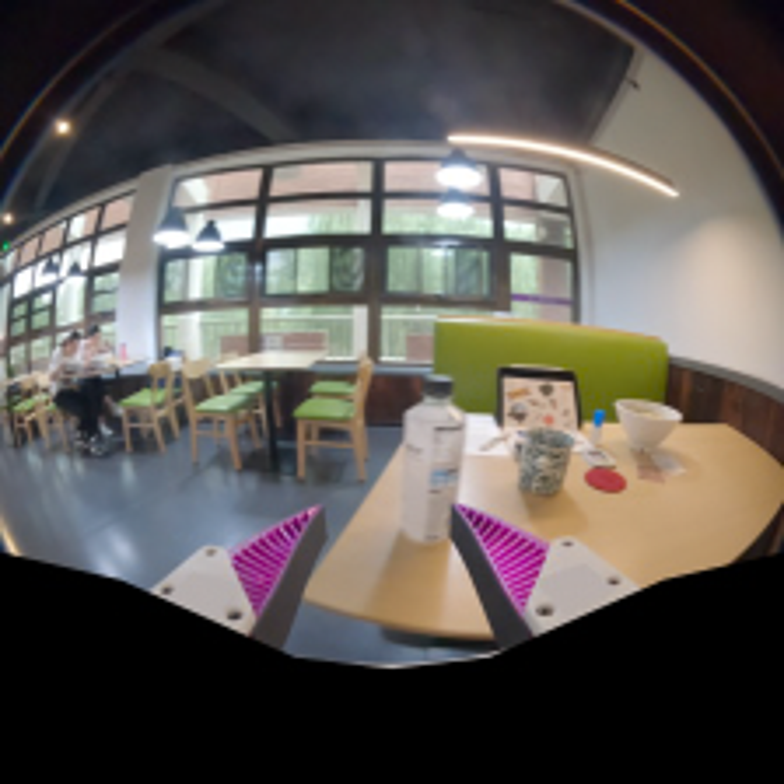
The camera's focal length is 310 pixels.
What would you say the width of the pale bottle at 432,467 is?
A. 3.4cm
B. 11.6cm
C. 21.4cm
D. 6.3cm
D
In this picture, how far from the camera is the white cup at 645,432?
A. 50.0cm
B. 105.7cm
A
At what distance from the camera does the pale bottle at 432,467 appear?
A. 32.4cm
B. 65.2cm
A
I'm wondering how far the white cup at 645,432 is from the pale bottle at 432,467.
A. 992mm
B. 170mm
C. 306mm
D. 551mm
D
